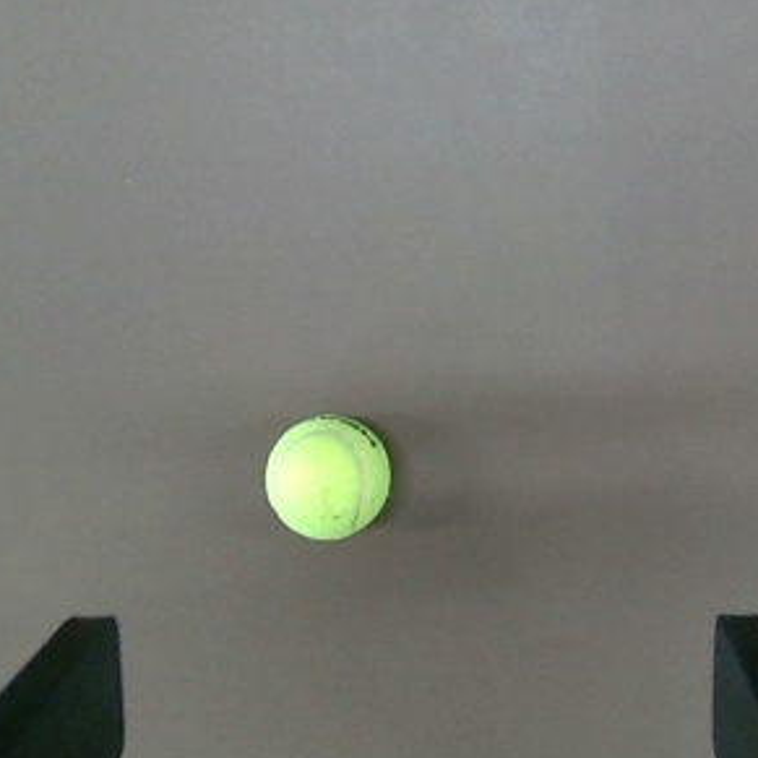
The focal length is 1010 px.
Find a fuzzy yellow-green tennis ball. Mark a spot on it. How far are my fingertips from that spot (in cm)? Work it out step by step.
Where the fingertips would meet: at (421, 637), depth ≈ 16.4 cm
Fuzzy yellow-green tennis ball: at (329, 464), depth ≈ 51.6 cm
Ahead = object depth - fingertip depth = 51.6 - 16.4 = 35.2 cm
Right of the fingertips ≈ -6.9 cm
Down from the fingertips ≈ 4.4 cm
Distance = √(ahead² + right² + down²) = √(35.2² + (-6.9)² + 4.4²) = 36.1 cm
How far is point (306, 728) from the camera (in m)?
0.582
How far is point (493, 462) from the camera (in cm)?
56.7
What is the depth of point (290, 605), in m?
0.577
